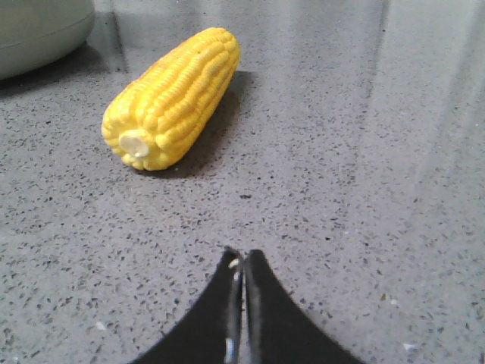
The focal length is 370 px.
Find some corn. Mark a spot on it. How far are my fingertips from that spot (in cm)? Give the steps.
Where the fingertips would meet: at (247, 274), depth ≈ 11.7 cm
Corn: at (154, 121), depth ≈ 19.3 cm
Forward = object depth - fingertip depth = 19.3 - 11.7 = 7.6 cm
Right of the fingertips ≈ -4.8 cm
Down from the fingertips ≈ -5.9 cm
Total distance = sqrt(forward^2 + right^2 + down^2) = sqrt(7.6^2 + (-4.8)^2 + (-5.9)^2) = 10.8 cm
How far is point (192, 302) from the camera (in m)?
0.152
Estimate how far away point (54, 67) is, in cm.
35.2
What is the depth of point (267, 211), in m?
0.194
